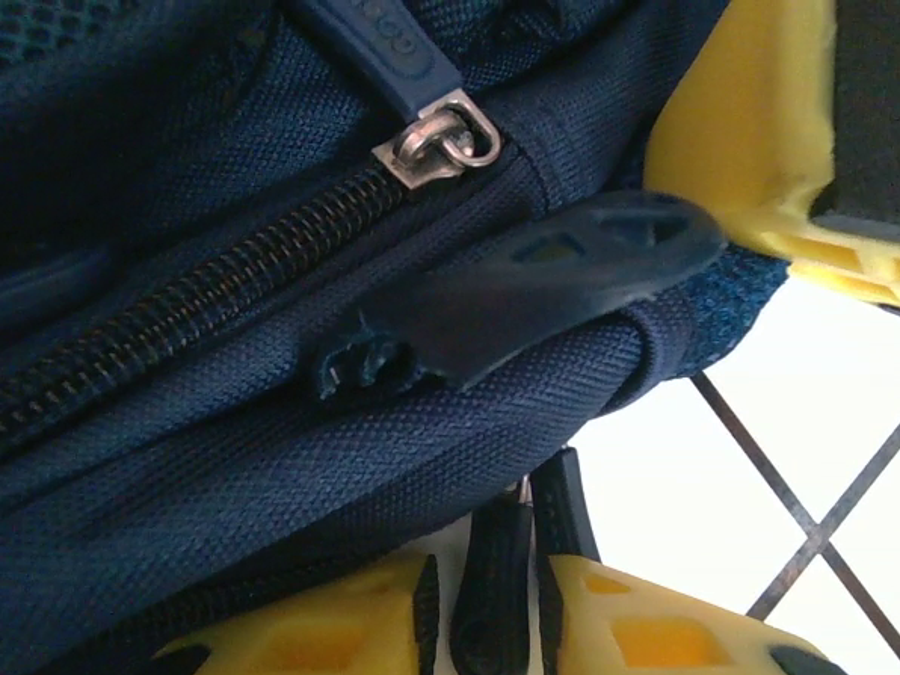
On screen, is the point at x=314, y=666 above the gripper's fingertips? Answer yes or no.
No.

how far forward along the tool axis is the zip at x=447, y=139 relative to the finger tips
The zip at x=447, y=139: 0.9 cm.

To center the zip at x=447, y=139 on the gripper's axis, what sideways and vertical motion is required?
It's 0.5 cm to the left and 6.5 cm up in the gripper's frame.

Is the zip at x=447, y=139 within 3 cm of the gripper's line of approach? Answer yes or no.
No

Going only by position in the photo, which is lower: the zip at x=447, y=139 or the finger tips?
The finger tips are lower in the photo.

